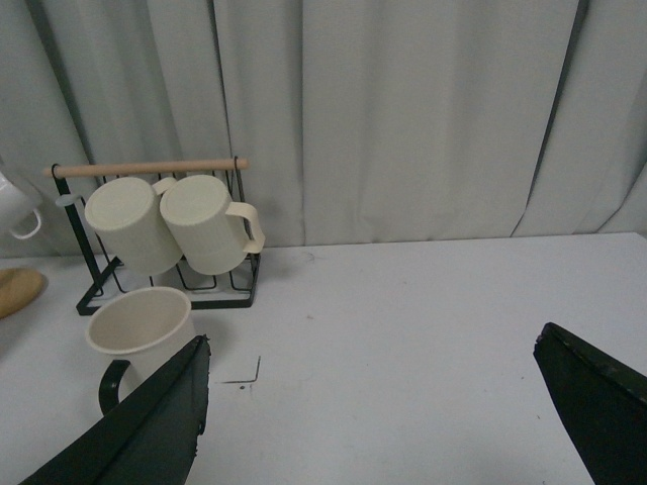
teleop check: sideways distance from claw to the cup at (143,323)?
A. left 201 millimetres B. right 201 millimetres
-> A
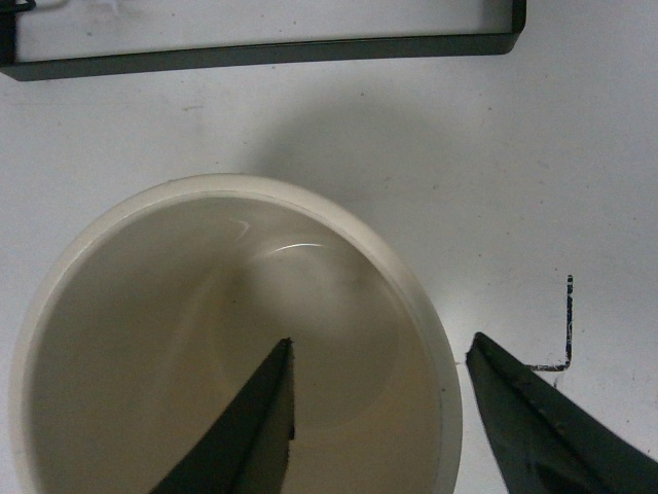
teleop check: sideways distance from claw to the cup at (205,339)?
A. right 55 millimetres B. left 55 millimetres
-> B
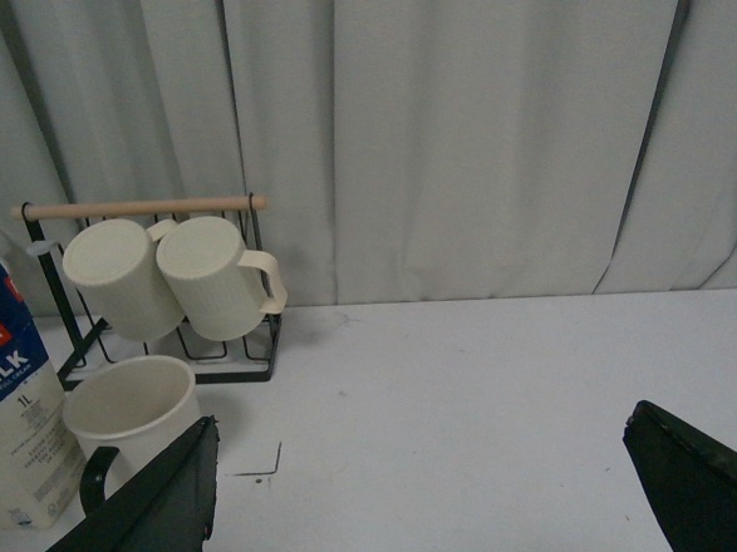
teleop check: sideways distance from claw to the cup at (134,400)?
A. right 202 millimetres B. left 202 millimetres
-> B
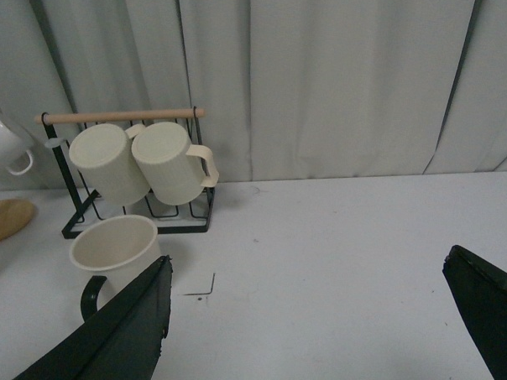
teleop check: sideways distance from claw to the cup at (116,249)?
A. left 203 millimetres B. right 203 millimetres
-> A
